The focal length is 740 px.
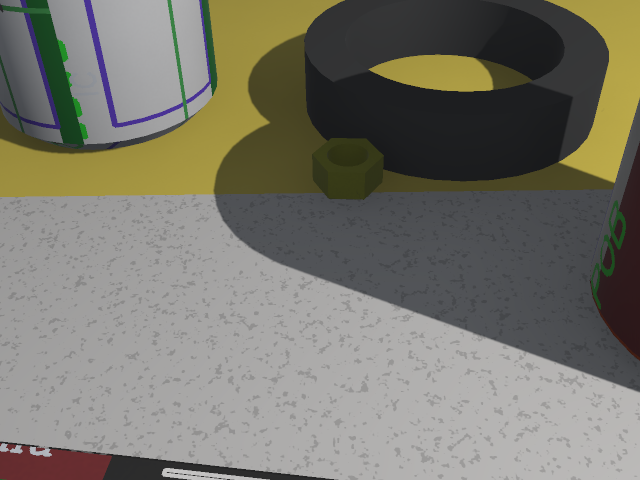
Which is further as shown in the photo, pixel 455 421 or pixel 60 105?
pixel 60 105

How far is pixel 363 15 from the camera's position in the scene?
27.7 centimetres

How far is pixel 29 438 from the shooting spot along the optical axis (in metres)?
0.16

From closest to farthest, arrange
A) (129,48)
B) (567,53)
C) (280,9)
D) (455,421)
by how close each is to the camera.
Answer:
(455,421), (129,48), (567,53), (280,9)

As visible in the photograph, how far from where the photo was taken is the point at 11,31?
221 millimetres

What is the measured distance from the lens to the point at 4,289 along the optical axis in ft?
0.65

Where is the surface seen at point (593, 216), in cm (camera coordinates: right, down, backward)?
(8.1, -0.7, -21.9)

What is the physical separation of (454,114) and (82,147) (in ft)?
0.41

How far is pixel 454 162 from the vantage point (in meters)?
0.23

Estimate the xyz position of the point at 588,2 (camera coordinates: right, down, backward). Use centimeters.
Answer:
(12.5, -11.1, -34.3)

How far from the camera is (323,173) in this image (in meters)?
0.23

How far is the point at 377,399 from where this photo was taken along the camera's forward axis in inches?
6.62

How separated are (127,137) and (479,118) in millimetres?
114

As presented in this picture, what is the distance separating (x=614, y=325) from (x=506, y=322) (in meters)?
0.03

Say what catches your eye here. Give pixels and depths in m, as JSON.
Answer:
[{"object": "nut", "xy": [344, 177], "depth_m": 0.222}]

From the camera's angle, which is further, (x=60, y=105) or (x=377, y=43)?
(x=377, y=43)

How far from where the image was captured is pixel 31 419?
0.17 m

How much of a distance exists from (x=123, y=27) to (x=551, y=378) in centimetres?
15.7
